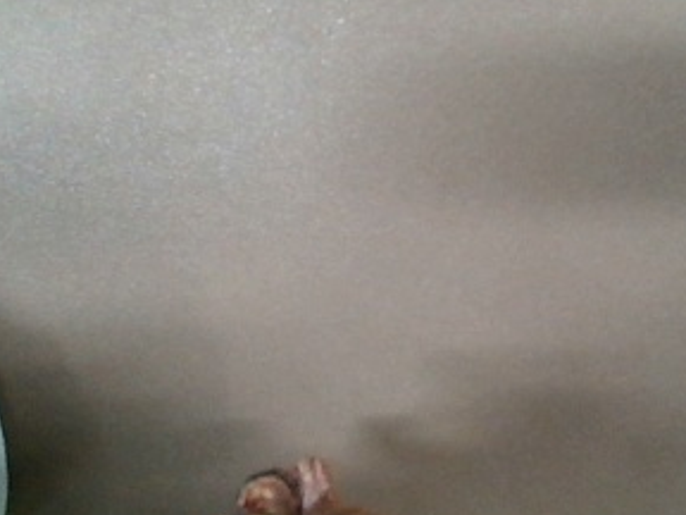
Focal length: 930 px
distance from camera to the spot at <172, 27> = 7.7 inches.
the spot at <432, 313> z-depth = 7.8 inches.
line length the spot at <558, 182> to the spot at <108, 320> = 4.1 inches.
